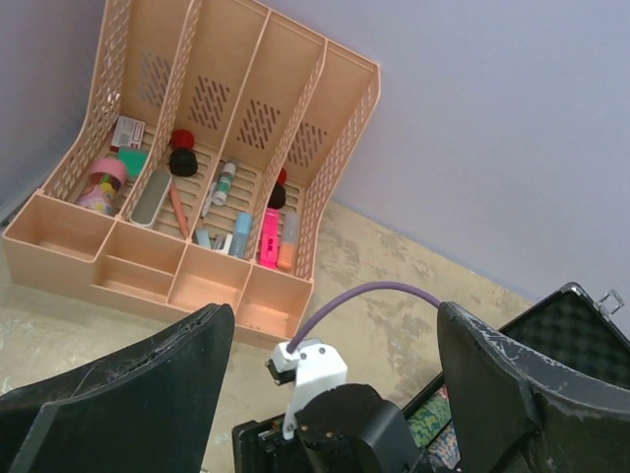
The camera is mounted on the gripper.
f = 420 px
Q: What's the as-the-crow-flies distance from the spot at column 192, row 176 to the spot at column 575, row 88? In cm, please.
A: about 57.9 centimetres
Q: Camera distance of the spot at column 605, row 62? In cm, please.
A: about 52.4 centimetres
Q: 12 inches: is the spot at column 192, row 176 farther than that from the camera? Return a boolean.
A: true
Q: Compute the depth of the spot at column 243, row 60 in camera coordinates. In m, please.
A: about 0.606 metres
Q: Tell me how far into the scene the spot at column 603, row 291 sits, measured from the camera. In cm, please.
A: about 81.2 centimetres
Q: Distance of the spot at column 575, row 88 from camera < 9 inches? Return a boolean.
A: false
